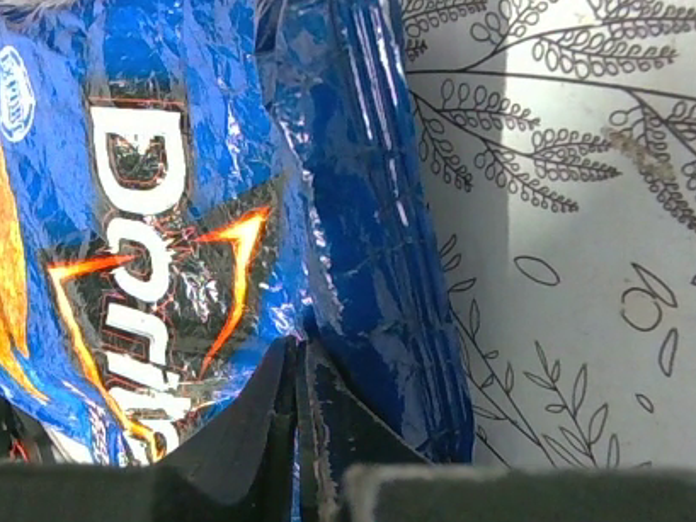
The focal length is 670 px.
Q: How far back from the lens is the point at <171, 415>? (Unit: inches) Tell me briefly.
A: The camera sees the point at <171, 415> at a depth of 7.3 in.
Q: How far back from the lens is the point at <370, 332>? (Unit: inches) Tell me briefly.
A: The camera sees the point at <370, 332> at a depth of 4.4 in.
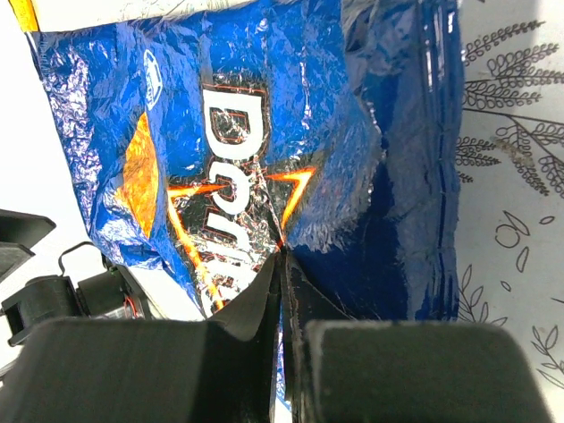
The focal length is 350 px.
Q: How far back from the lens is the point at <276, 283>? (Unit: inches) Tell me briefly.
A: The camera sees the point at <276, 283> at a depth of 4.2 in.
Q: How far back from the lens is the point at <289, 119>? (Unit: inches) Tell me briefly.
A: The camera sees the point at <289, 119> at a depth of 4.8 in.
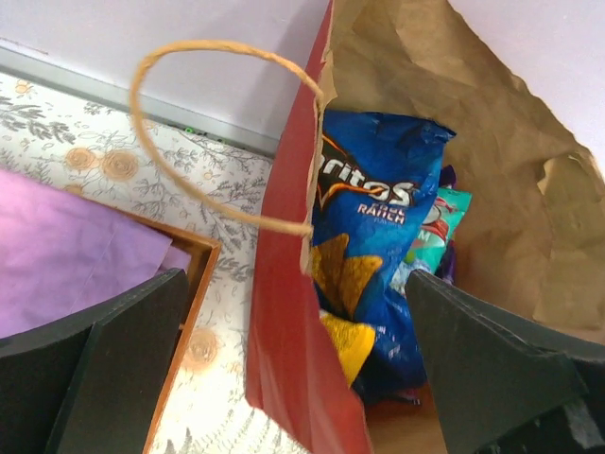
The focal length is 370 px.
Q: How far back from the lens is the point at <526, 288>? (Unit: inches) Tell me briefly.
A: The camera sees the point at <526, 288> at a depth of 11.6 in.
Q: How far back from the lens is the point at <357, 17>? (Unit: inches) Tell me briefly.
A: The camera sees the point at <357, 17> at a depth of 11.0 in.
